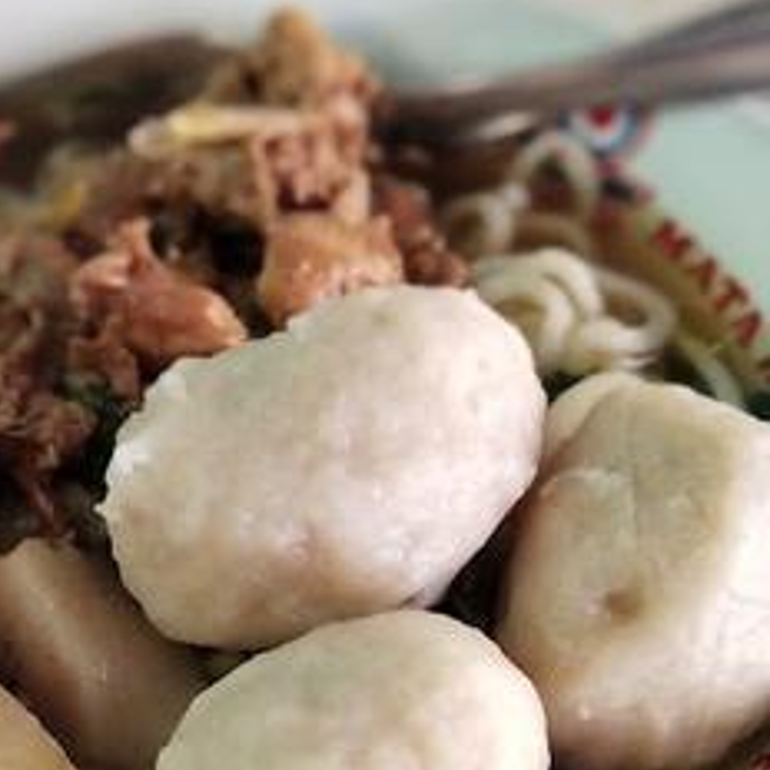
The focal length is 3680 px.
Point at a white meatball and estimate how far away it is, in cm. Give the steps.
Position in the image: (323, 466)
Opposite edges: (121, 569), (529, 363)
Size in the image = sqrt((529 - 121)**2 + (569 - 363)**2) = 457 px
Real size ~ 5.0 cm
Distance = focal length * real size / size in the image = 3680 * 5.0 / 457 = 40.3 cm
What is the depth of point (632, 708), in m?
0.405
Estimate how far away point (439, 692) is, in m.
0.380
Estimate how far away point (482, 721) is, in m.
0.381
